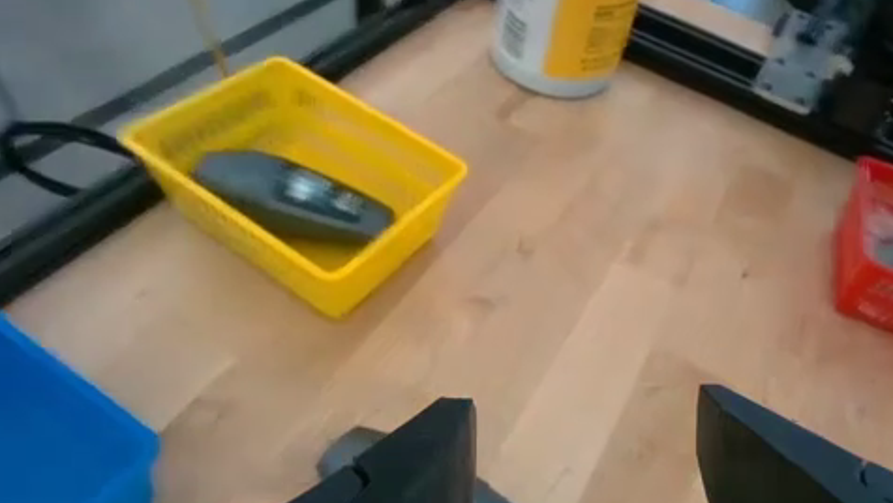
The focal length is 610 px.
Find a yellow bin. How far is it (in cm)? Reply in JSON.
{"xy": [272, 109], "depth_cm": 39.1}
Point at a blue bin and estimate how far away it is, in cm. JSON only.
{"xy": [40, 455], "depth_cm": 26.5}
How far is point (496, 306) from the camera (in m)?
0.364
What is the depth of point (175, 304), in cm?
32.7
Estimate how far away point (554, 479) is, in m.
0.305
